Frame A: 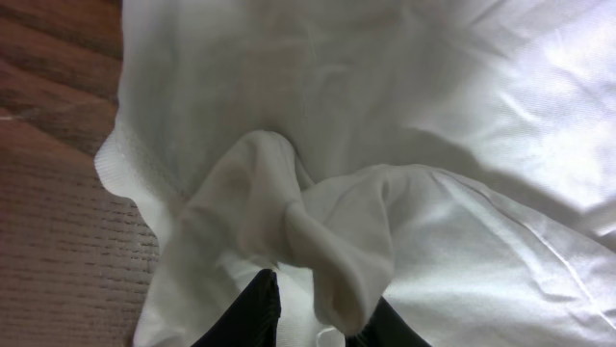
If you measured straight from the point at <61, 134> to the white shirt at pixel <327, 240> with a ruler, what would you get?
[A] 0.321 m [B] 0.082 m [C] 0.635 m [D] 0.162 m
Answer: B
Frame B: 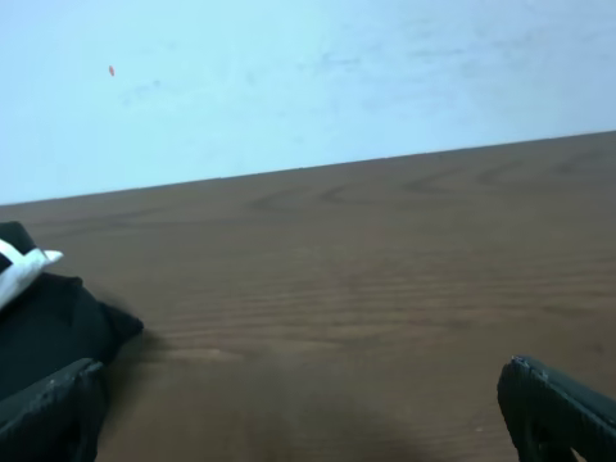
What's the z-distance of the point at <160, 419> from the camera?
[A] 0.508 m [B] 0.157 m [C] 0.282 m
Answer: C
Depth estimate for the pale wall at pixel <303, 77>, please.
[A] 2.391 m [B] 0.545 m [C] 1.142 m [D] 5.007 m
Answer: B
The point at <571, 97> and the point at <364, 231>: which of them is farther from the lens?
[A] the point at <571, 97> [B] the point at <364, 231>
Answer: A
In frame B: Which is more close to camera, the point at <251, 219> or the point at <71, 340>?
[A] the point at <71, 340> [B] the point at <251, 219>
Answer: A
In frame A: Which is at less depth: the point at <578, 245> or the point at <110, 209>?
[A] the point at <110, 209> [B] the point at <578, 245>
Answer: A
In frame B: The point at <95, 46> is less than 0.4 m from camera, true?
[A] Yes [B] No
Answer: B
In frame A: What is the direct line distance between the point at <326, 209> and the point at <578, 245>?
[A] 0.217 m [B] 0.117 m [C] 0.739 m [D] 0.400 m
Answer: B
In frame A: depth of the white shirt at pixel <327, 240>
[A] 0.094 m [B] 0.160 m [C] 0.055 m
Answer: A
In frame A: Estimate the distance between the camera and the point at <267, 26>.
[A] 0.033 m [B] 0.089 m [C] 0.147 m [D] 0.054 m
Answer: B
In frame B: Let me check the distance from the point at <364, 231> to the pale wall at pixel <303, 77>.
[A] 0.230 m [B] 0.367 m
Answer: A
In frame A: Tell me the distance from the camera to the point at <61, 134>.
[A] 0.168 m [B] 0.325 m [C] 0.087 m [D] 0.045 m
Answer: C
